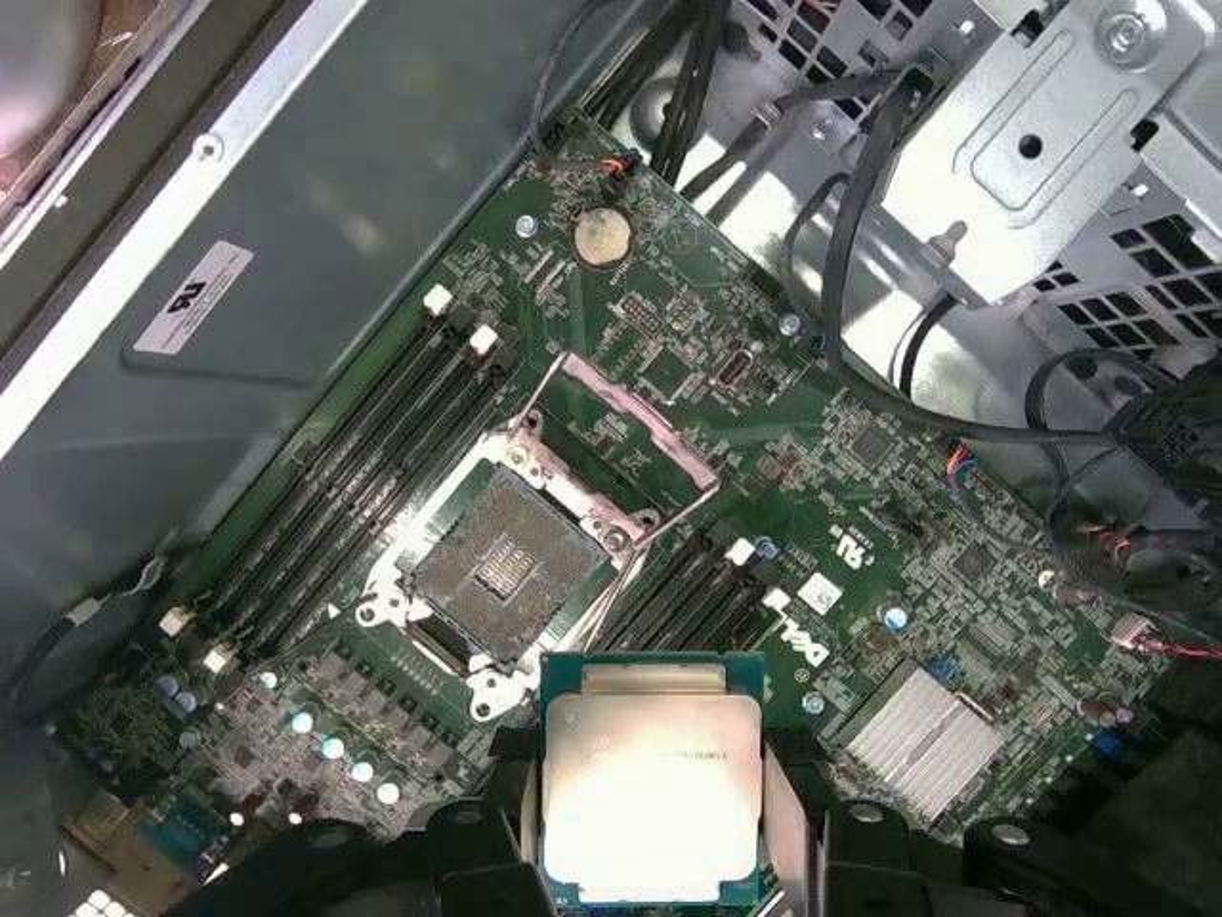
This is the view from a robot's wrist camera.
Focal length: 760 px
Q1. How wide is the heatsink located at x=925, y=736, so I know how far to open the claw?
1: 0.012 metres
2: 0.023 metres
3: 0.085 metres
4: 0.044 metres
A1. 4

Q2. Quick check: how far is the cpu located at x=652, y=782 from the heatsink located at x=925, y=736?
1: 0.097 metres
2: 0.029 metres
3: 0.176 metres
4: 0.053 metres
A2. 3

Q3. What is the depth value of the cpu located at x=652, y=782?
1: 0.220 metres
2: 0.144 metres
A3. 2

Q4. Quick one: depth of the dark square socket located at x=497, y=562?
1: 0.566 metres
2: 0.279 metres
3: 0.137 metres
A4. 2

